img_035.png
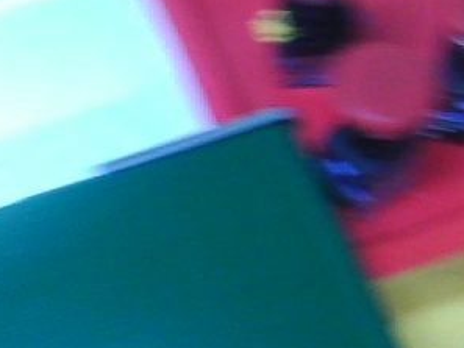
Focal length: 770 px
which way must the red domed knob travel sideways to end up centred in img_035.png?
left
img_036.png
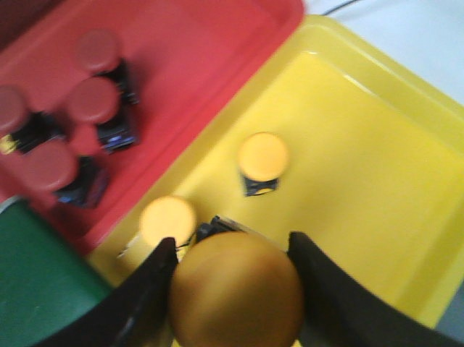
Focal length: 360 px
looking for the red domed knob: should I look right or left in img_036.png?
left
